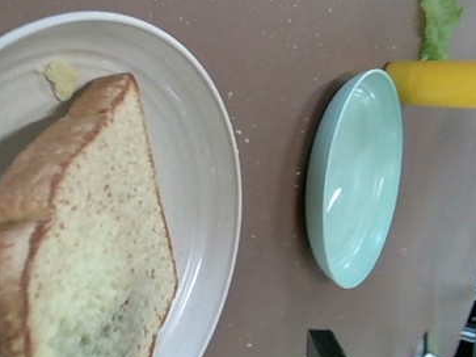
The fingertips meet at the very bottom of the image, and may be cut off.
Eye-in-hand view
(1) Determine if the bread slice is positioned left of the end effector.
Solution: Yes
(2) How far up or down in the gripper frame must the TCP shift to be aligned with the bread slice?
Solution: 2.9cm up in the tool frame.
